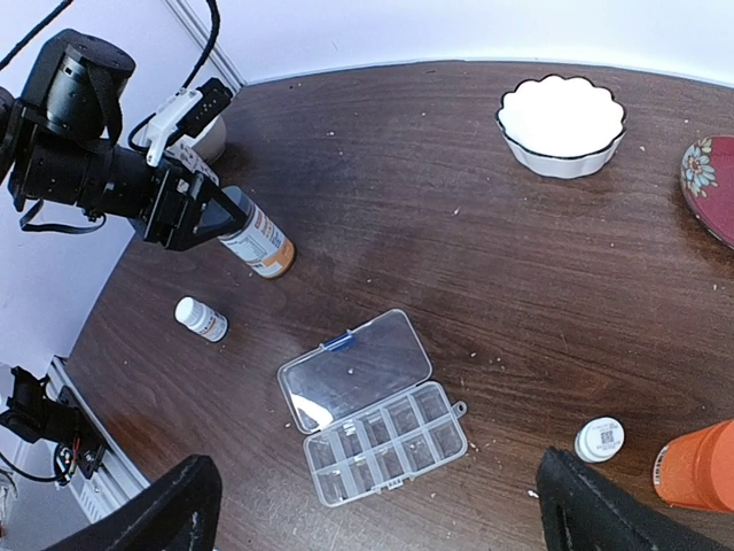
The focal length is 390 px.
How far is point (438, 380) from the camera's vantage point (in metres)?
0.312

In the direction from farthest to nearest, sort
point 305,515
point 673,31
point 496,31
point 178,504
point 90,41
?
point 496,31
point 673,31
point 305,515
point 90,41
point 178,504

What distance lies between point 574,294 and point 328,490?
0.267 m

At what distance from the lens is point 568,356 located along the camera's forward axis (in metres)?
0.279

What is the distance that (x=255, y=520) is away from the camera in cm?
30.2

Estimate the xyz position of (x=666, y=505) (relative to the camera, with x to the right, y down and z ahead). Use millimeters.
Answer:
(214, 169, 190)

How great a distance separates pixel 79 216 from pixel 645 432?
0.855 m

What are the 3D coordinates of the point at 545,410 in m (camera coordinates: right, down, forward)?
(0.132, 0.105, 0.266)

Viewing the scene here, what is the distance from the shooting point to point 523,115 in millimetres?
384

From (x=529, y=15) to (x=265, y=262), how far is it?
482 mm

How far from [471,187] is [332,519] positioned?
348mm

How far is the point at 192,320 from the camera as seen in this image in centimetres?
38.8

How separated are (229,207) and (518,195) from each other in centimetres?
28.1

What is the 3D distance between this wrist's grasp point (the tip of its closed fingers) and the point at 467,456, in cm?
21.2

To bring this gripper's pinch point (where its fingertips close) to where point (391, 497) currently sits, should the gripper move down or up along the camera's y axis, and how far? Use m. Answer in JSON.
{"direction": "down", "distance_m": 0.125}

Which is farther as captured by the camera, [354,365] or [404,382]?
[354,365]

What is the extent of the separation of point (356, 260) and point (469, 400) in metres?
0.187

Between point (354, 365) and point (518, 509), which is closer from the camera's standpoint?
point (518, 509)

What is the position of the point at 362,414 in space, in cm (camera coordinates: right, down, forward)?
(-0.8, 11.9, 31.3)

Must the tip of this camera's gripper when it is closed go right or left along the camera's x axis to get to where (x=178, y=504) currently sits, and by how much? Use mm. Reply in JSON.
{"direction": "left", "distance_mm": 48}

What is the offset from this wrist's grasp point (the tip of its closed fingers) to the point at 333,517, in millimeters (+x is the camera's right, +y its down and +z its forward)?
(-35, 151, 190)

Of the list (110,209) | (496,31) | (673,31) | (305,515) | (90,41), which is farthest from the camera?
(496,31)

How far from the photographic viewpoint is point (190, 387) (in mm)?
409

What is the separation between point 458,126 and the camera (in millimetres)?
452

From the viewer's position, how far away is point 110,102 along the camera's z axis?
7.94 inches

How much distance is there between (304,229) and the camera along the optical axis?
460 mm
